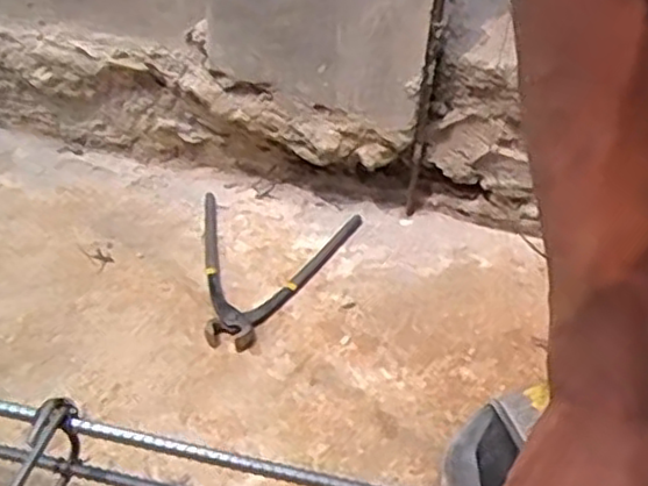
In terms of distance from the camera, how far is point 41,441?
43.2cm

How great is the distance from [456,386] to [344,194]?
26.3cm

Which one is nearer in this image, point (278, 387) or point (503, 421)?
point (503, 421)

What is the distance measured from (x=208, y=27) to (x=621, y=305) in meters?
0.526

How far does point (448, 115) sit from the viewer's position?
0.752 m

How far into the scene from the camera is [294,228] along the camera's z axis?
0.809m

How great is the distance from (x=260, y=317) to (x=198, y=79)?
0.255m

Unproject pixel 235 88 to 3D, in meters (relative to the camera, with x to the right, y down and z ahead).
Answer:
(-0.087, -0.152, 0.774)

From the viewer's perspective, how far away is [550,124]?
12.40 inches

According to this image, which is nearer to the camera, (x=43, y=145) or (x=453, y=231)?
(x=453, y=231)

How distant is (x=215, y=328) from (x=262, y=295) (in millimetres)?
61

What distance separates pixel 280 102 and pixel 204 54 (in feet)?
0.295

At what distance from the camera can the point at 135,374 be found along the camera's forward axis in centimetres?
66.3

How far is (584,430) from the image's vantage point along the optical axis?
33.2 cm

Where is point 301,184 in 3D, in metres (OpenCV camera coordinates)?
(-0.024, -0.063, 0.848)

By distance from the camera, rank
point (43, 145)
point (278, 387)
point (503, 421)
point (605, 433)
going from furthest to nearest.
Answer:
1. point (43, 145)
2. point (278, 387)
3. point (503, 421)
4. point (605, 433)

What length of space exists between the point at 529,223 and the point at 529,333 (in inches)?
5.41

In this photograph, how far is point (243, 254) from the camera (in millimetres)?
777

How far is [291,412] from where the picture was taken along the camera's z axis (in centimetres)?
63.5

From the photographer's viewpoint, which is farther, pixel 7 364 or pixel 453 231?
pixel 453 231

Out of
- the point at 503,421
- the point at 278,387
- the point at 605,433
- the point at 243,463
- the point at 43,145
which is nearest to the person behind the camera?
the point at 605,433

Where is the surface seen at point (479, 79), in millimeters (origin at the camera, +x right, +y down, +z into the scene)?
(143, -150, 719)

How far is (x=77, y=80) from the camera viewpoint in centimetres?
84.2
